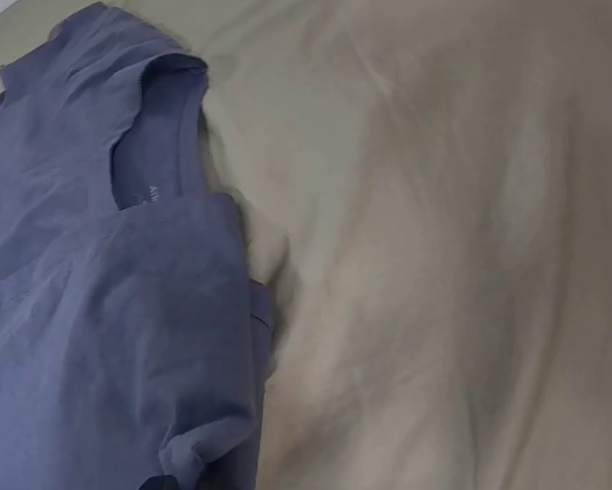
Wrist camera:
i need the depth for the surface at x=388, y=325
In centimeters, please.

Around 16.8 centimeters.

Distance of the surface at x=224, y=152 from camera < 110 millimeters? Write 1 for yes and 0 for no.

0

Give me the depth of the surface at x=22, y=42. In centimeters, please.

The depth is 47.2 centimeters.

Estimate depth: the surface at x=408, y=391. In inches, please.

I'd estimate 6.0 inches.

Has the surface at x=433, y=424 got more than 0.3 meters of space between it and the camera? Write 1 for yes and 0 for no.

0

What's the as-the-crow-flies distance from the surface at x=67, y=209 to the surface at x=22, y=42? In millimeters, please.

Approximately 472 millimeters.

